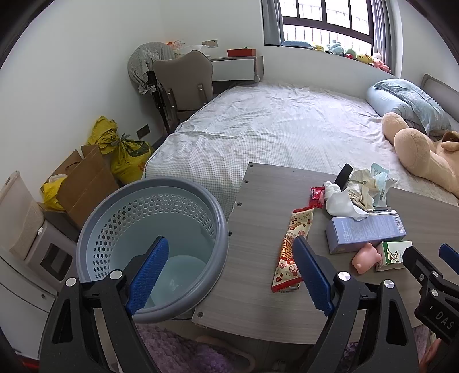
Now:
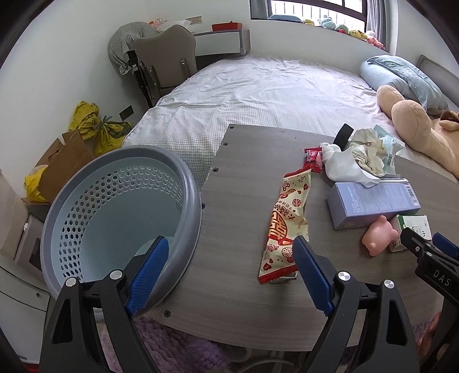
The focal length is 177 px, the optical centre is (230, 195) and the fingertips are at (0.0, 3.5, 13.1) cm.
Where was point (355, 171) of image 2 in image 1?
[349, 208]
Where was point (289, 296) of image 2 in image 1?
[294, 302]
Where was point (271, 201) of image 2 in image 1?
[282, 231]
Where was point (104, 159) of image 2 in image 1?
[136, 185]
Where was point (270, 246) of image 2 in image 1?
[281, 264]
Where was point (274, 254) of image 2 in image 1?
[283, 270]
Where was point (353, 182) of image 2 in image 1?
[346, 217]
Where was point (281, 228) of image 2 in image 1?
[289, 252]
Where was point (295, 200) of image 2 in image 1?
[301, 231]
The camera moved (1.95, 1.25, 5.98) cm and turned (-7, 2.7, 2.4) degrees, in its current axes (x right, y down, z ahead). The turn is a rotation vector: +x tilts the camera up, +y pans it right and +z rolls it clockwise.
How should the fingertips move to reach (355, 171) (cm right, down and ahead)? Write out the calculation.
In image 1: (349, 208)
Lens distortion: significant, but it mostly cancels in the depth
Corrected for the turn = (349, 208) rotated by (7, -2.7, -2.4) degrees = (337, 182)
Parallax in x = 337 - 355 = -18 px
Pixels from centre = 337 - 230 = 107 px
Depth = (focal length · move right - pixels from centre · move ahead) / parallax = (177 · 1.95 - 107 · 5.98) / (-18) = (345.15 - 639.86) / (-18) = -294.71 / (-18) = 16.4 cm
Right of the camera ≈ 14.3 cm
Down from the camera ≈ -2.8 cm
From the fingertips = (right, down, depth) - fingertips = (14.3, -2.8, 16.4) - (0.0, 3.5, 13.1) = (14.3, -6.3, 3.3) cm
Between the fingers? no
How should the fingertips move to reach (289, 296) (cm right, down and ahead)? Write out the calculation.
In image 1: (294, 302)
Lens distortion: too large to triangulate
Estimated depth ≈ 13.6 cm
Right of the camera ≈ 5.4 cm
Down from the camera ≈ 9.2 cm
From the fingertips = (right, down, depth) - fingertips = (5.4, 9.2, 13.6) - (0.0, 3.5, 13.1) = (5.4, 5.7, 0.5) cm
Between the fingers? no
